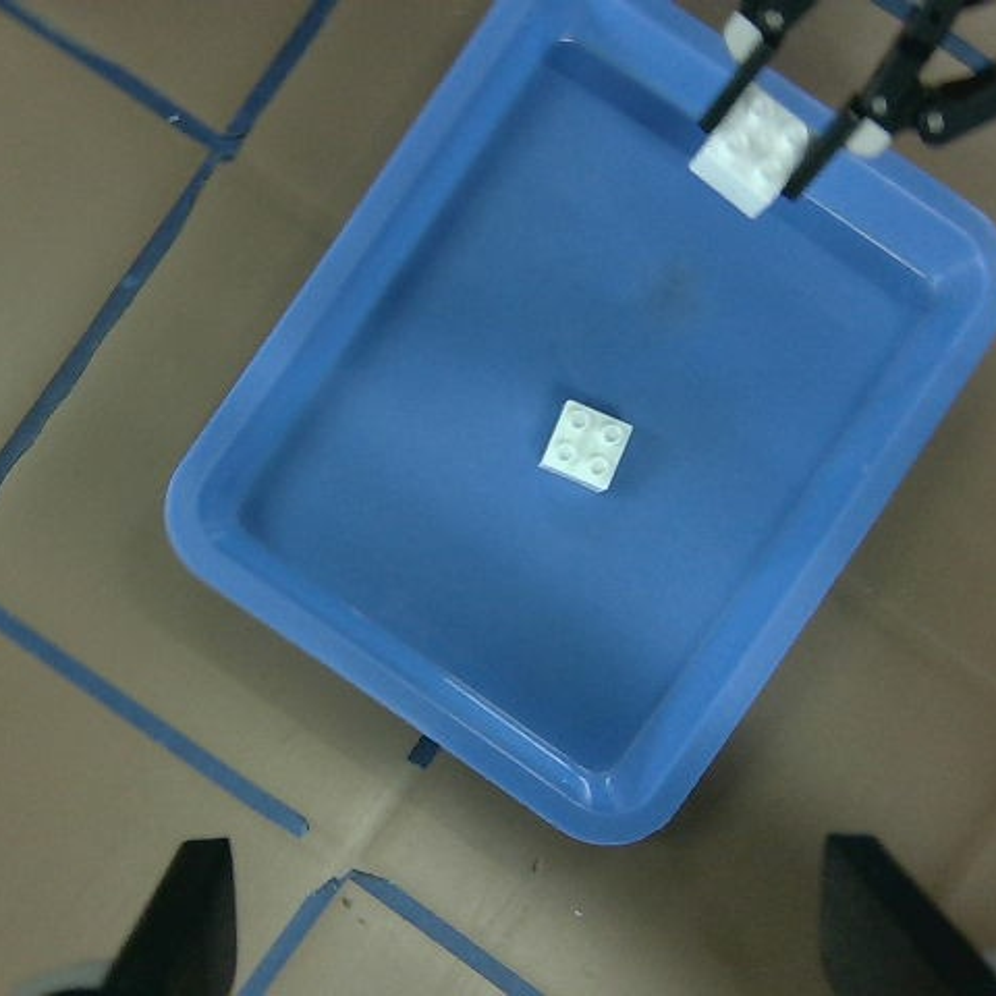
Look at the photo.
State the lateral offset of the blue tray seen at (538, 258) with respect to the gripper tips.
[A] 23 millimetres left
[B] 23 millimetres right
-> [B]
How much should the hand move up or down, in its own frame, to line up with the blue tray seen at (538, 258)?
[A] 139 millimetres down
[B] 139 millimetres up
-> [B]
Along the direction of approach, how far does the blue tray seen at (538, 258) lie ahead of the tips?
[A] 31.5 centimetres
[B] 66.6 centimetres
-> [A]
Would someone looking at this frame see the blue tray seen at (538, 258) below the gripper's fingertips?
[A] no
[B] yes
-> [A]
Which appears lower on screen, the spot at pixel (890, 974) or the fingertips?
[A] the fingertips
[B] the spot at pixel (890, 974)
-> [B]
